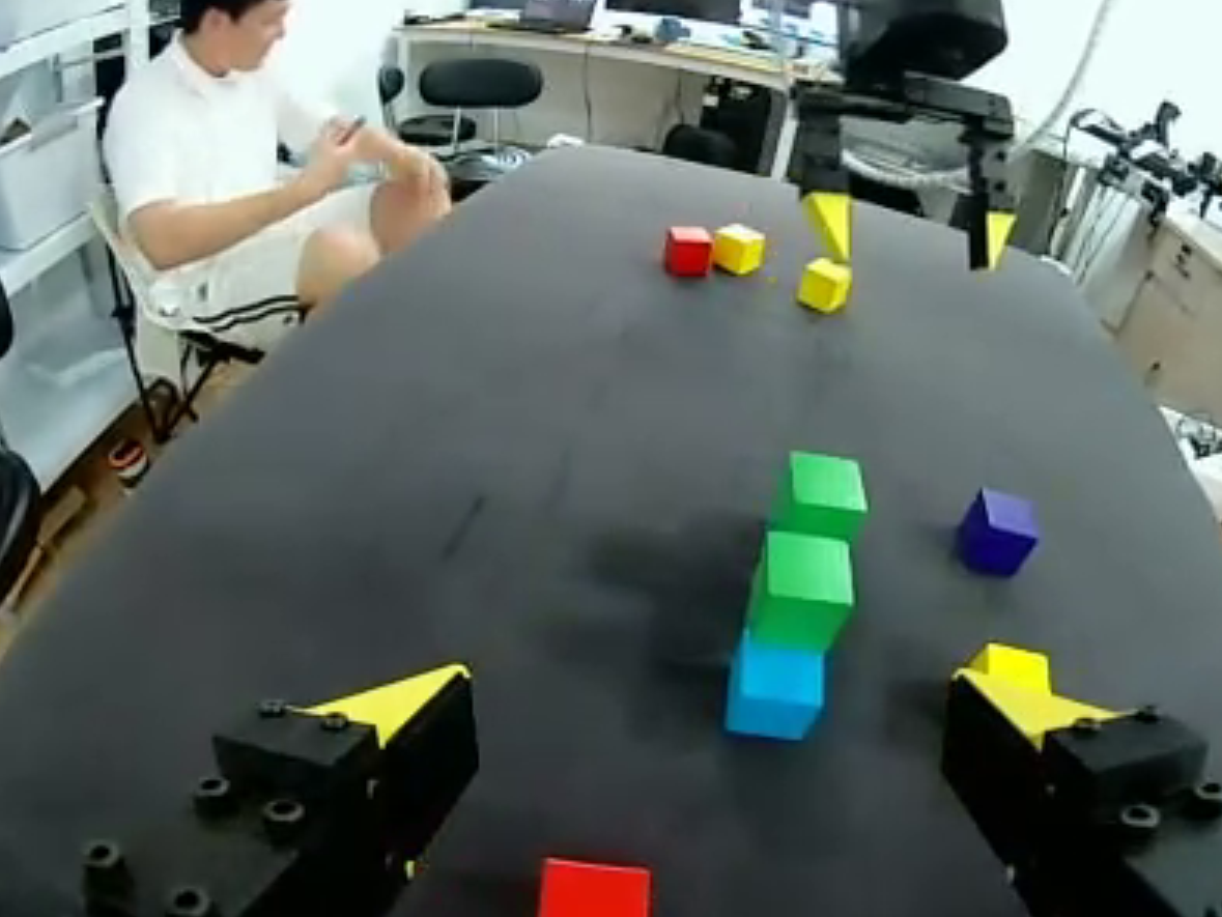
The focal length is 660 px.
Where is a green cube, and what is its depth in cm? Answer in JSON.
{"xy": [797, 604], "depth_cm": 21.6}
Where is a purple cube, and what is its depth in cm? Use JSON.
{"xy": [999, 526], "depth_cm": 30.5}
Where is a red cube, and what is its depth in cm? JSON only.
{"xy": [592, 906], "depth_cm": 14.9}
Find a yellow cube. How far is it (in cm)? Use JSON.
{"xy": [735, 247], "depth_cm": 52.6}
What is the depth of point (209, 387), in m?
1.346
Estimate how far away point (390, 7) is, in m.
2.098
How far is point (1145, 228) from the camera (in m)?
1.847
